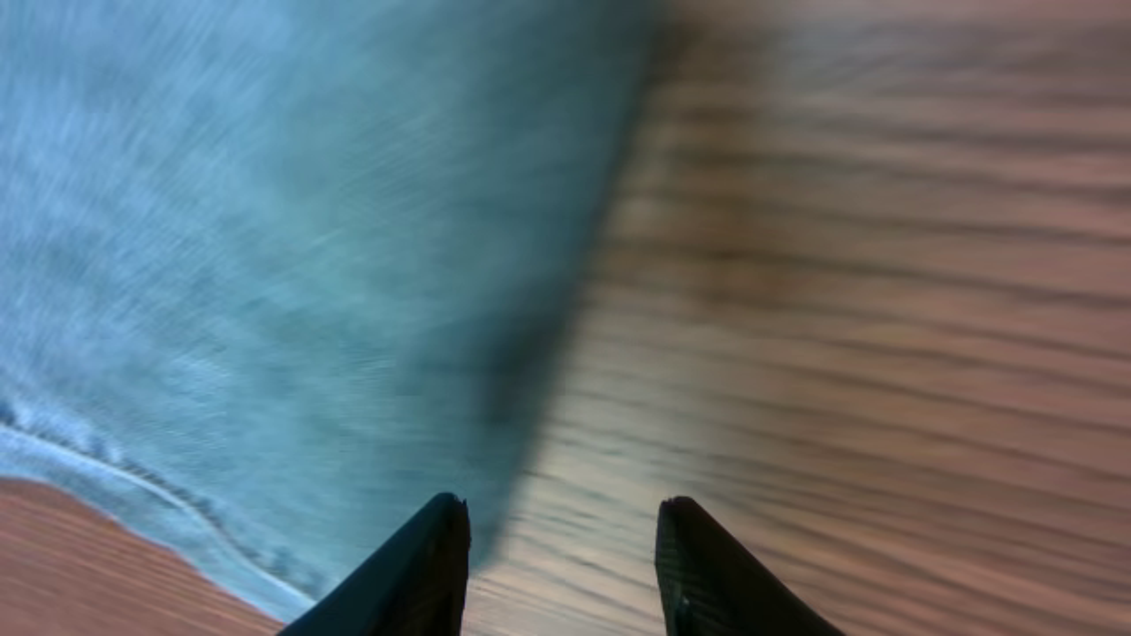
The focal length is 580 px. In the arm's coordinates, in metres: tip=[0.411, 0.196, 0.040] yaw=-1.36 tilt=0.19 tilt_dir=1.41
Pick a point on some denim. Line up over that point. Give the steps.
Denim: at (308, 174)
Where the gripper would land: (594, 396)
Error right in the image ≈ -0.067 m
Error up in the image ≈ 0.050 m
Image right, in the arm's axes = (cos(yaw), sin(yaw)) = (cos(-1.36), sin(-1.36)) = (0.209, -0.978)
Image up, in the arm's axes = (-sin(yaw), cos(yaw)) = (0.978, 0.209)
Move = error right * image right + error up * image up = -0.067 * (0.209, -0.978) + 0.050 * (0.978, 0.209) = (0.035, 0.076) m
Goal = tip + move = (0.411, 0.196) + (0.035, 0.076) = (0.446, 0.272) m
Distance to move = sqrt(0.035^2 + 0.076^2) = 0.084 m
Lined up before moving (within 0.02 m)? 0.084 >= 0.02, so no
